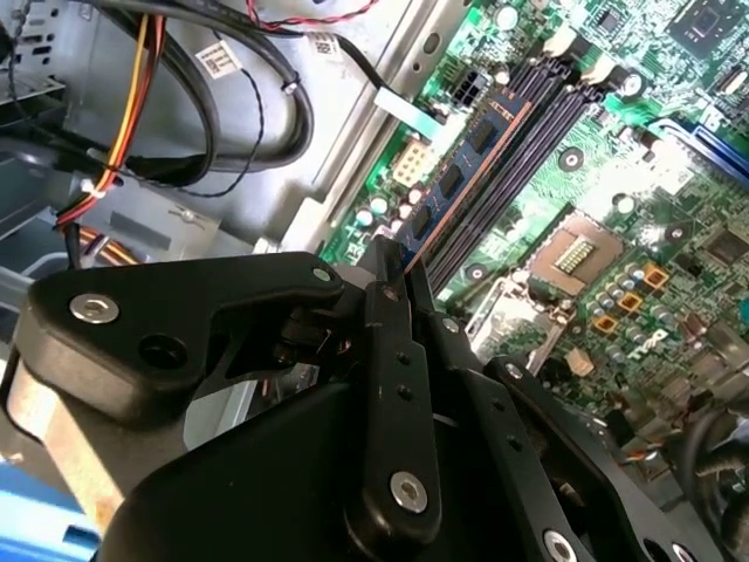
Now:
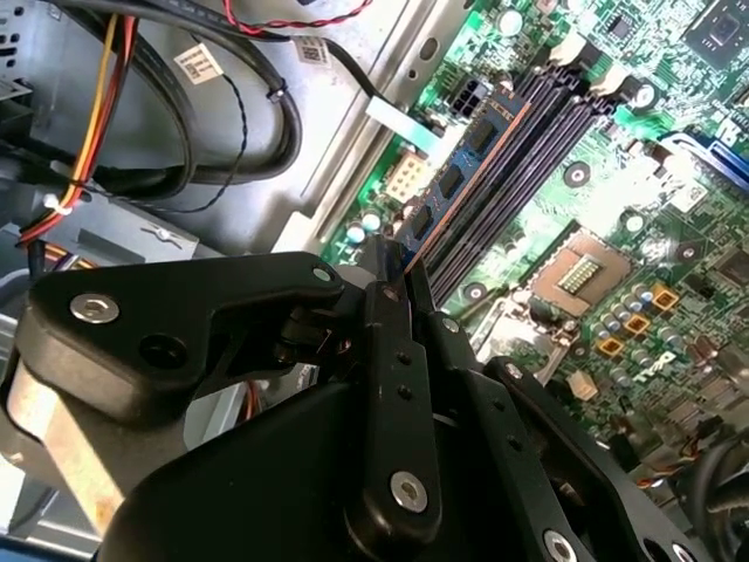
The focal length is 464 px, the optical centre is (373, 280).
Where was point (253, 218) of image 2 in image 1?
[268, 203]
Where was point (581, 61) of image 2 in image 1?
[572, 52]
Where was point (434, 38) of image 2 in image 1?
[437, 33]
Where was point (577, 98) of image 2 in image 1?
[570, 88]
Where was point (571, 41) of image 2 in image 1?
[563, 34]
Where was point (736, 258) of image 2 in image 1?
[722, 237]
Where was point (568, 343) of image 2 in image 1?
[565, 321]
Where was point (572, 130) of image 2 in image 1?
[566, 117]
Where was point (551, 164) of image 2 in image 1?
[547, 150]
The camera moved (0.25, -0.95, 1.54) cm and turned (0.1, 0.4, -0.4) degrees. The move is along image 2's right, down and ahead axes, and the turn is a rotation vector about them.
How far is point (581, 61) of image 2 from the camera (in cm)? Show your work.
Match in image 1: (572, 52)
Lens distortion: small
Corrected for the turn = (572, 52) rotated by (-0.1, -0.4, 0.4) degrees = (570, 55)
Parallax in x = 570 − 581 = -11 px
Pixels from centre = 570 − 373 = 197 px
Depth = (focal length × move right − pixels from centre × move ahead) / parallax = (464 × 0.25 − 197 × 1.54) / (-11) = (116 − 303.38) / (-11) = -187.38 / (-11) = 17.0 cm
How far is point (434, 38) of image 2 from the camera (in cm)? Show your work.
Match in image 1: (437, 33)
Lens distortion: small
Corrected for the turn = (437, 33) rotated by (-0.1, -0.4, 0.4) degrees = (435, 35)
Parallax in y = 35 − 38 = -3 px, too small to triangulate
Estimated depth ≈ 19.0 cm
